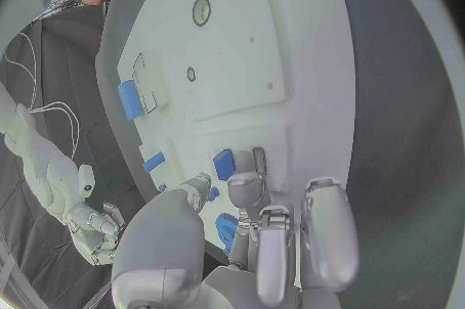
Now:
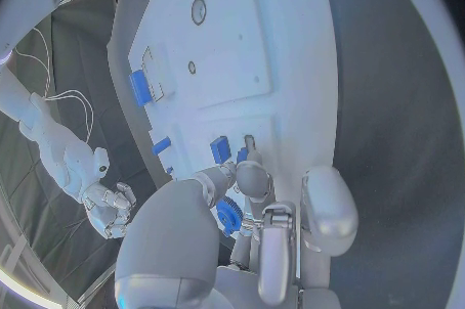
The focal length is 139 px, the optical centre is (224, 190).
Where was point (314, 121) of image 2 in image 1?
[331, 131]
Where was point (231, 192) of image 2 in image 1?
[232, 208]
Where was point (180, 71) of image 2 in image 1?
[177, 79]
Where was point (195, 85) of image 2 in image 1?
[194, 94]
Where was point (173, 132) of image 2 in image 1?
[167, 147]
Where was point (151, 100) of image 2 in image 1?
[141, 113]
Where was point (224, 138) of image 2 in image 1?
[228, 152]
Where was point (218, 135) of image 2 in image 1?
[221, 149]
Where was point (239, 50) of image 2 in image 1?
[249, 54]
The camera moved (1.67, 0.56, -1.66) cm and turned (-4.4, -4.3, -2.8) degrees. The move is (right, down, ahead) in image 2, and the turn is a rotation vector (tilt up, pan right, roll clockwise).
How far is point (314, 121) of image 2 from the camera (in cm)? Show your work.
Same point in image 1: (331, 131)
Lens distortion: too large to triangulate
Estimated depth ≈ 8.8 cm
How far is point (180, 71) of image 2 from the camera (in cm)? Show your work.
Same point in image 1: (177, 79)
Lens distortion: too large to triangulate
Estimated depth ≈ 15.1 cm
